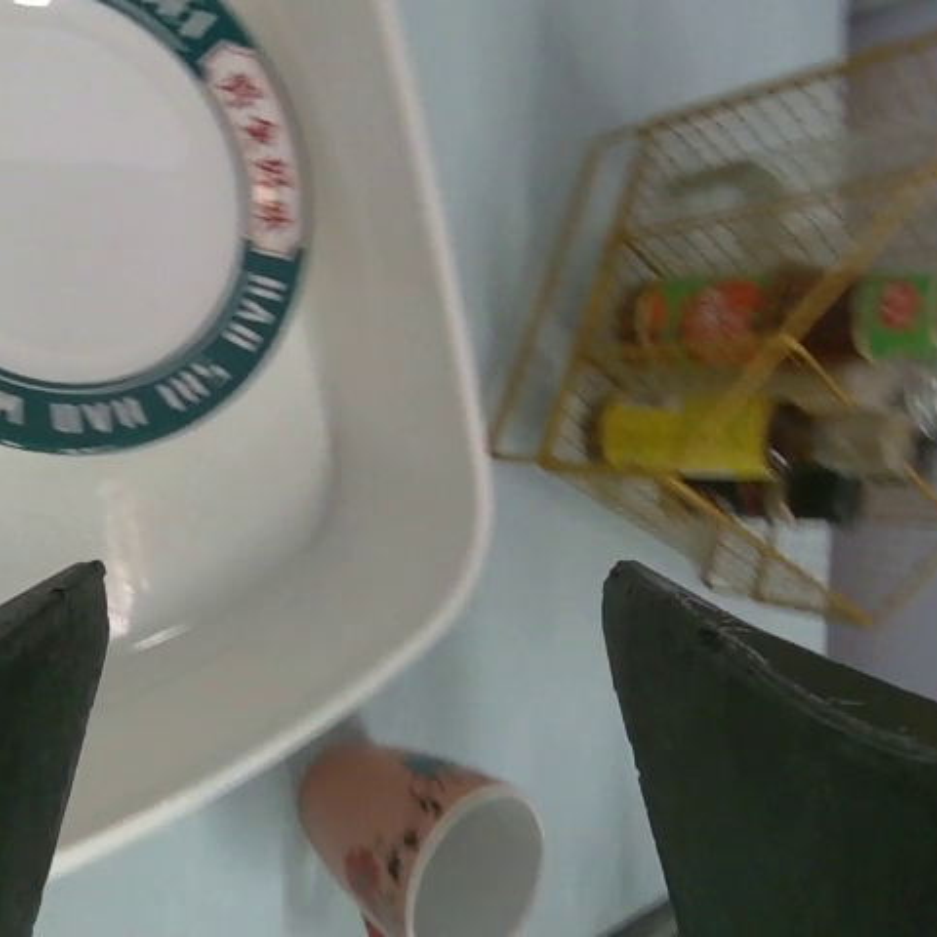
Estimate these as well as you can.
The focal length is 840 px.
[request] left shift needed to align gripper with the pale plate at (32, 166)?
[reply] Yes
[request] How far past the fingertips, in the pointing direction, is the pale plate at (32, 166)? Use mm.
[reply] 214 millimetres
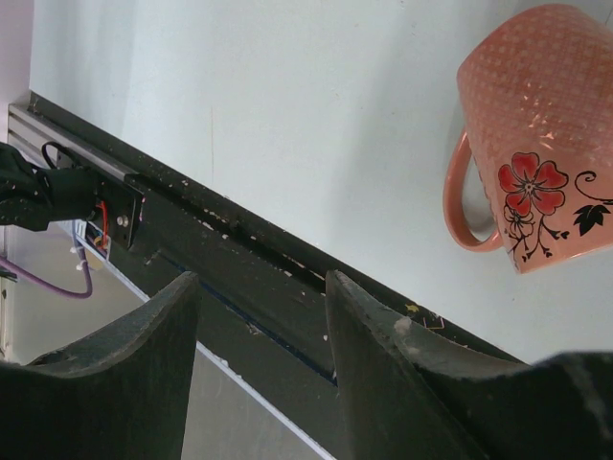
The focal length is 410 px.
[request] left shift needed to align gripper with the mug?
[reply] No
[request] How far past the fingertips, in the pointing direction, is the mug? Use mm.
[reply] 59 millimetres
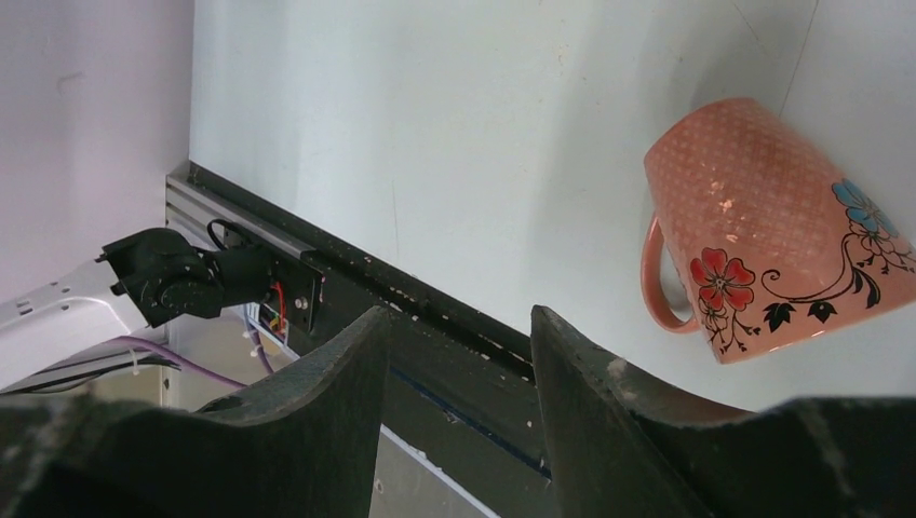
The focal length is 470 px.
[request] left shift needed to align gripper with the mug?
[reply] No
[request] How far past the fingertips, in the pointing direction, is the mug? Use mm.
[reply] 25 millimetres
